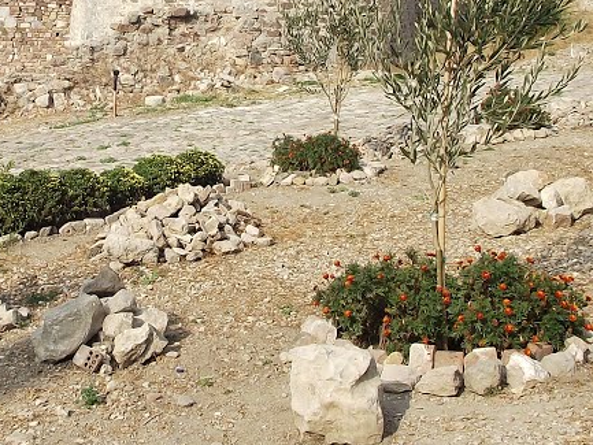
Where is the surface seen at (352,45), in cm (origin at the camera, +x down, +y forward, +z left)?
(-255, 1370, -81)

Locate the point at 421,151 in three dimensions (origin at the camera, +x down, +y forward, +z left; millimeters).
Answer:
(-601, 8030, -1022)

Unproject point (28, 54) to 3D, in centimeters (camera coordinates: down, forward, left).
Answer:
(-467, 2560, 749)

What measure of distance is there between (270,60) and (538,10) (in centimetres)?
1453

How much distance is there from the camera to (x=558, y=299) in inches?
287

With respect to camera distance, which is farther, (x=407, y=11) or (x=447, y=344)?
(x=407, y=11)

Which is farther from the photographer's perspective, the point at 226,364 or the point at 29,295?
the point at 29,295

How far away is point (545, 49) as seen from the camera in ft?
26.0

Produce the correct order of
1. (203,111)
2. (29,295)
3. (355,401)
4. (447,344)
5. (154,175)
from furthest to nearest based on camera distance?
(203,111) → (154,175) → (29,295) → (447,344) → (355,401)

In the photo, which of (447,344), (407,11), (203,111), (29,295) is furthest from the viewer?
(407,11)

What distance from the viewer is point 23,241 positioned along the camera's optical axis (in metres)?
10.8

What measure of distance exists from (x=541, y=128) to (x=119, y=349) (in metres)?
9.78

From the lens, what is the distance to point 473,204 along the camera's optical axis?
11.3 m

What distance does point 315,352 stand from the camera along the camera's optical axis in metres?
6.20

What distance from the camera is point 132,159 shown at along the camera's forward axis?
1480 centimetres

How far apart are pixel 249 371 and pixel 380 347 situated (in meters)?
1.00

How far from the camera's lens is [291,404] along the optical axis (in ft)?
21.1

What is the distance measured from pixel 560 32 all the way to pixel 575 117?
830 cm

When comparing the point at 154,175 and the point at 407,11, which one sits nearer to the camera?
the point at 154,175

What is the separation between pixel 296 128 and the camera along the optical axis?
16.7 meters

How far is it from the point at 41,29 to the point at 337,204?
54.1 ft

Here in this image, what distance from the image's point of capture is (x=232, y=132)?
16.7 m

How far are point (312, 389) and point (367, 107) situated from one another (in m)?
12.9
